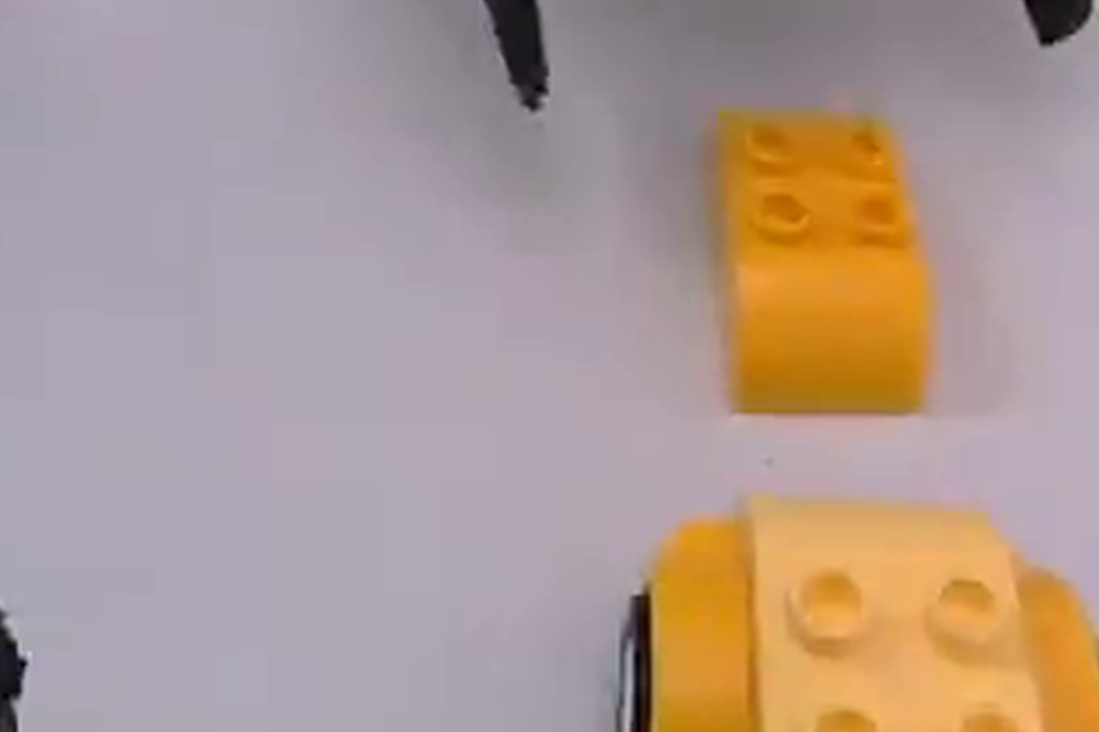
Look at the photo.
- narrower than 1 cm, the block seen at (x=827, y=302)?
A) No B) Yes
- A
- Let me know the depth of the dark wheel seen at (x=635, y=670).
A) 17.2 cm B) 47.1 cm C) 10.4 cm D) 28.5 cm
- A
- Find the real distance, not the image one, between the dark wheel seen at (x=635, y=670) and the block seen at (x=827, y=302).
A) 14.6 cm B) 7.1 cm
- B
